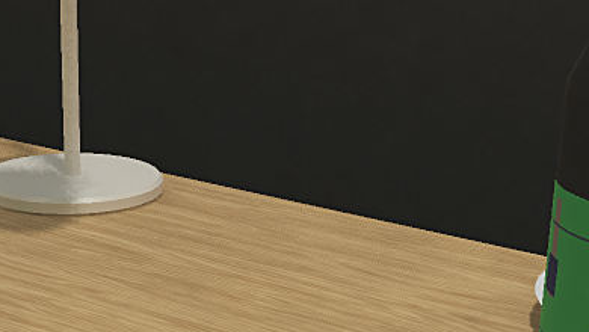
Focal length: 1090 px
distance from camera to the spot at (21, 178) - 86.1 centimeters
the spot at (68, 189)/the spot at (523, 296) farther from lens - The spot at (68, 189)
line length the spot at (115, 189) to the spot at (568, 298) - 51.9 centimeters
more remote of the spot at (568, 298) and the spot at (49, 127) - The spot at (49, 127)
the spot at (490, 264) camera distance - 74.5 centimeters
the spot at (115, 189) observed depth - 84.2 centimeters
